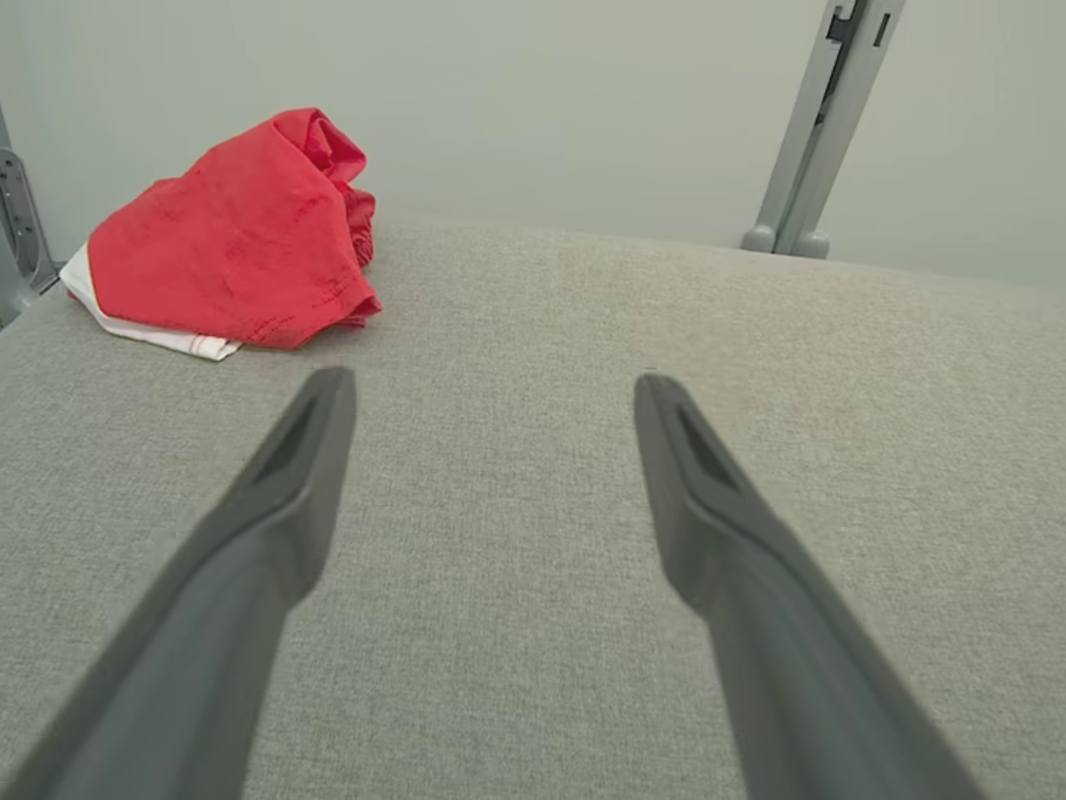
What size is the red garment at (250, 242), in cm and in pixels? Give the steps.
Real size: about 16.4 cm
Opposite edges: (98, 293), (372, 202)
Size in the image = sqrt((372 - 98)^2 + (293 - 202)^2) = 289 px
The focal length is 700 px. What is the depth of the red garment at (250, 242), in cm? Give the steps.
Distance from the camera = focal length * real size / size in the image = 700 * 16.4 / 289 = 39.7 cm
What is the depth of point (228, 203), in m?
0.388
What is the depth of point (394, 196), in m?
0.904
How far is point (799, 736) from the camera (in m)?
0.059
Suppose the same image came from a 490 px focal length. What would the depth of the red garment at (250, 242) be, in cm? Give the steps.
Distance from the camera = focal length * real size / size in the image = 490 * 16.4 / 289 = 27.8 cm
